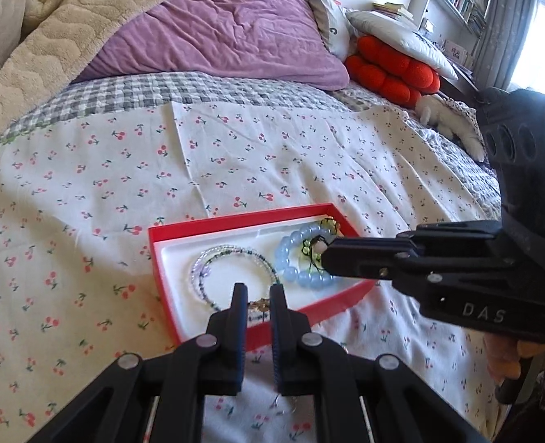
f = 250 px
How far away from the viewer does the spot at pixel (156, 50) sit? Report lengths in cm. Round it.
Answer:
41 centimetres
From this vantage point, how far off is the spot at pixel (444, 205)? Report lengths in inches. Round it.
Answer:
17 inches
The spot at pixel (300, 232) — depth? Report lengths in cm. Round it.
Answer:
22 centimetres
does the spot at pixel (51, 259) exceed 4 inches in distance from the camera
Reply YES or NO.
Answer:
YES
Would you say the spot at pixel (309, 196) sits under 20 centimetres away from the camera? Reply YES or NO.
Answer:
NO
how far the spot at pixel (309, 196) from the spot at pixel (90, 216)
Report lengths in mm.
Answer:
260 millimetres
